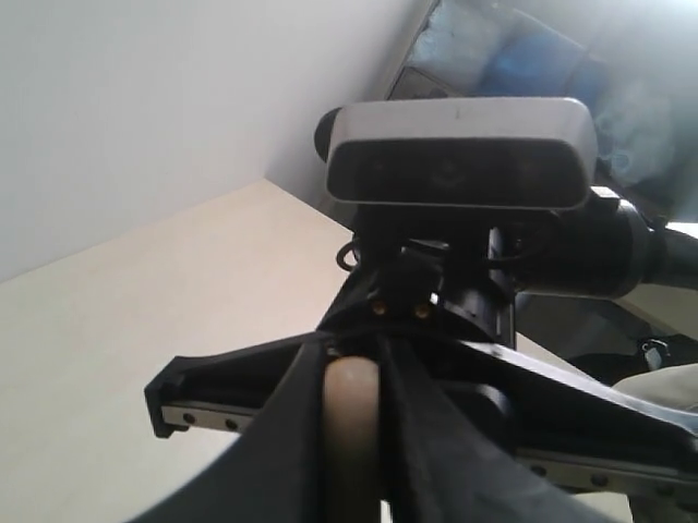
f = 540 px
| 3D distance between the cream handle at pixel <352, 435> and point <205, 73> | 57 cm. |
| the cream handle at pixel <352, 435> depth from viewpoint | 9 cm. |
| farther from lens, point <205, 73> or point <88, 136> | Point <205, 73>. |
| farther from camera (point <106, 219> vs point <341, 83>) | Point <341, 83>. |
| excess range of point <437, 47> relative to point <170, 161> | 161 cm. |
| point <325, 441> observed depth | 9 cm. |
